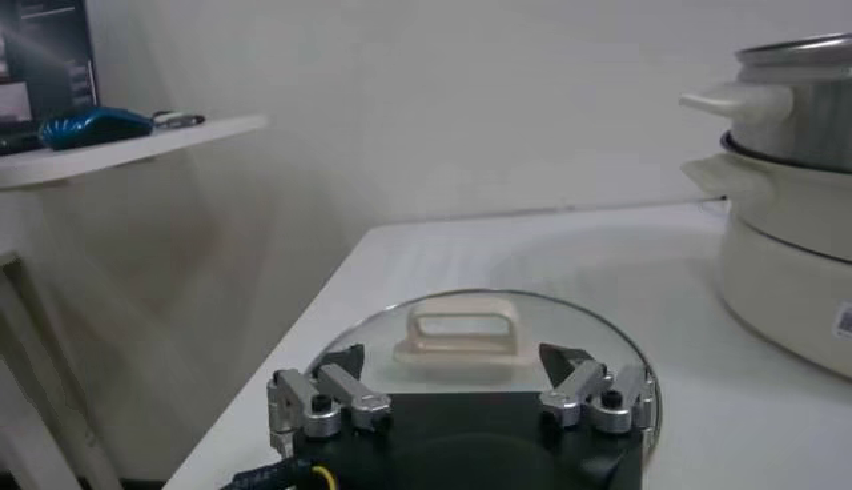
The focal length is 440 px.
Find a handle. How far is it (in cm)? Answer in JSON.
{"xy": [747, 103], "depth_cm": 29.7}
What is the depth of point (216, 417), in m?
1.013
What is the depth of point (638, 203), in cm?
68.5
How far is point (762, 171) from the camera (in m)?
0.315
